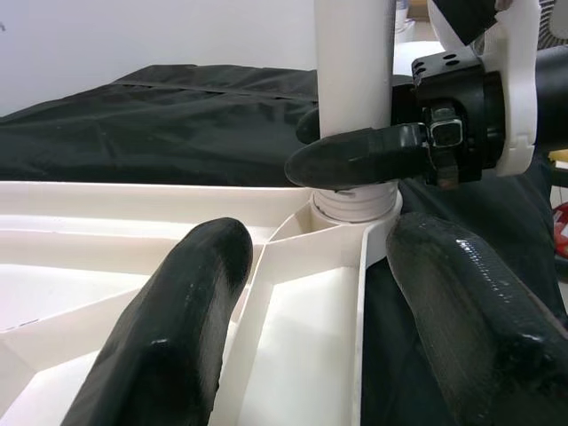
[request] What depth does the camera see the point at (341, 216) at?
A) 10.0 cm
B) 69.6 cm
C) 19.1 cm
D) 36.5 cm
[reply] C
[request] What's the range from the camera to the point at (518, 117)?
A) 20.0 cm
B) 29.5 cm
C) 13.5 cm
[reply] C
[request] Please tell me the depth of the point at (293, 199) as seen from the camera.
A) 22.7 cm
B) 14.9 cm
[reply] A
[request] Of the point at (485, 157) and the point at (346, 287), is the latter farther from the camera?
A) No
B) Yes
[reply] B
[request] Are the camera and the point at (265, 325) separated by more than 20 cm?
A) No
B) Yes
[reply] A
